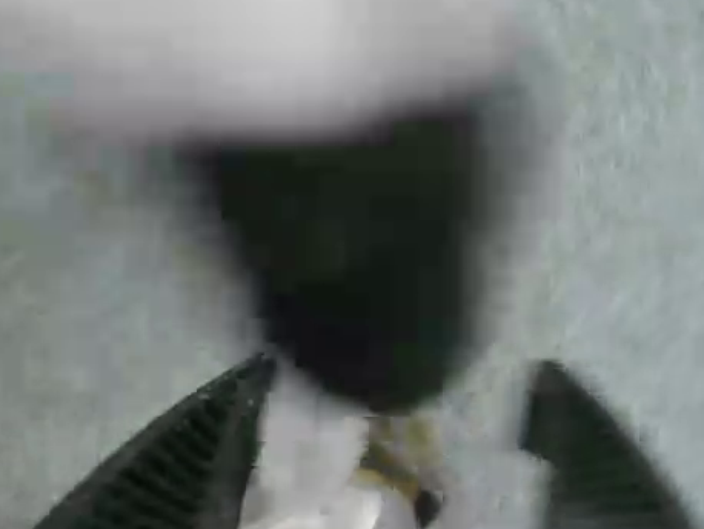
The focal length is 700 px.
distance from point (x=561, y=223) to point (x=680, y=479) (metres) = 0.164
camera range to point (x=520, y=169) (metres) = 0.306
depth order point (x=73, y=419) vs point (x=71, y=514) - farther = point (x=73, y=419)
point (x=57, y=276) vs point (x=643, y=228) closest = point (x=57, y=276)
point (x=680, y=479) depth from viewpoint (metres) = 0.374
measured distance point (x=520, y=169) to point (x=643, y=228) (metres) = 0.079
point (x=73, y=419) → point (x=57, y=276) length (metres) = 0.051
